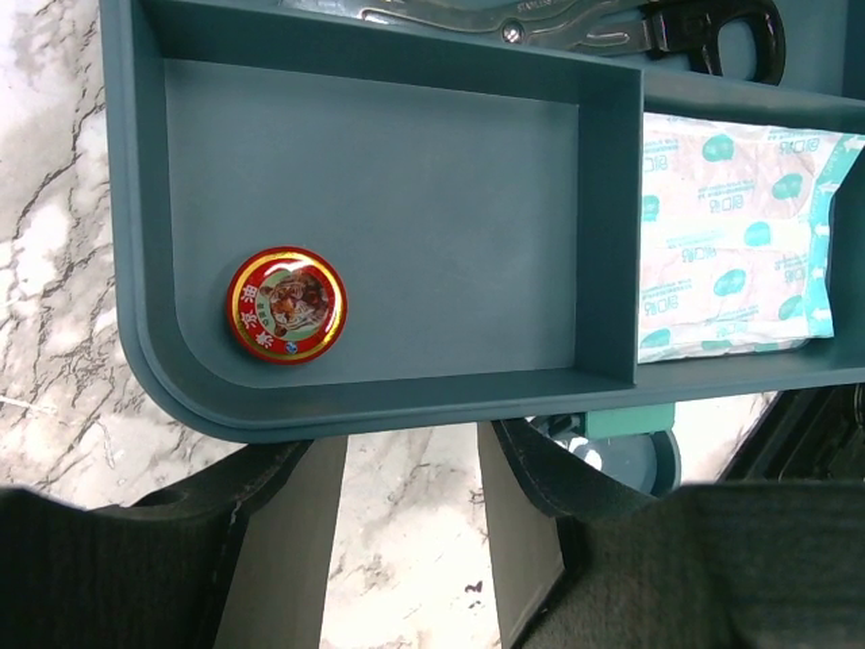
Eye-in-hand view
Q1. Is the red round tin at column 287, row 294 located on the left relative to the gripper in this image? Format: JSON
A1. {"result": true}

